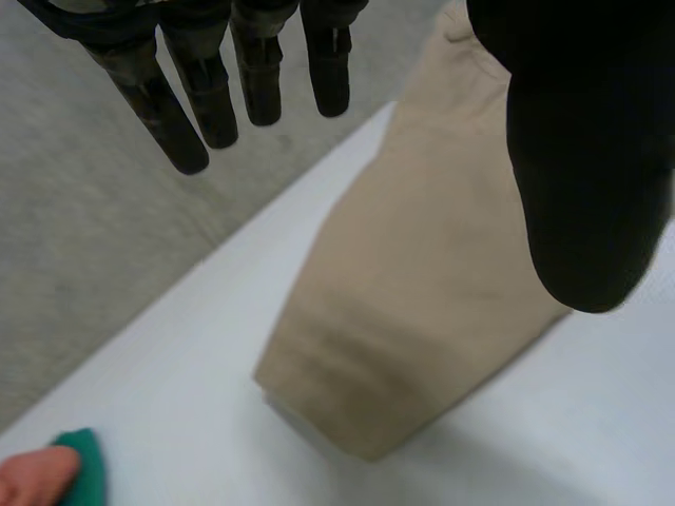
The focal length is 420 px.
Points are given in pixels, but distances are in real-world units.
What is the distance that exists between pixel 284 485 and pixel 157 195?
0.514m

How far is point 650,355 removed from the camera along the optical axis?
0.207 m

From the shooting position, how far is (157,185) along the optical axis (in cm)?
63.6

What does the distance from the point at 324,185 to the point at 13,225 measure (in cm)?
43.1

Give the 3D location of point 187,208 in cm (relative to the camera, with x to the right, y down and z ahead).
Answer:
(-24.4, -7.8, 66.7)

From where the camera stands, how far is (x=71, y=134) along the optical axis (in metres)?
0.561

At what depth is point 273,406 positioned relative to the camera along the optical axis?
1.039ft

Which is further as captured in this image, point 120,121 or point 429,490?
point 120,121

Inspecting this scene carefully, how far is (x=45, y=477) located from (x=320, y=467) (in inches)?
10.08

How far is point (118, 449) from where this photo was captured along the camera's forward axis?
0.374m

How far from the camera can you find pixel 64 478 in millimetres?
346

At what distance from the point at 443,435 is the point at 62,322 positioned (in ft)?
1.903

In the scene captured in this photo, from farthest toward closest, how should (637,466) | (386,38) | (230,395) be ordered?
(386,38), (230,395), (637,466)

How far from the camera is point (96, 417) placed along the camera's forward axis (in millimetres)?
446

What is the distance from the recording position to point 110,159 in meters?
0.593

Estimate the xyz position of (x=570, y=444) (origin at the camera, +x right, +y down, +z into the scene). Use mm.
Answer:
(109, 89, 194)

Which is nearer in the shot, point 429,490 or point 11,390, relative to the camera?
point 429,490

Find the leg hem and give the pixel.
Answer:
(349,390)
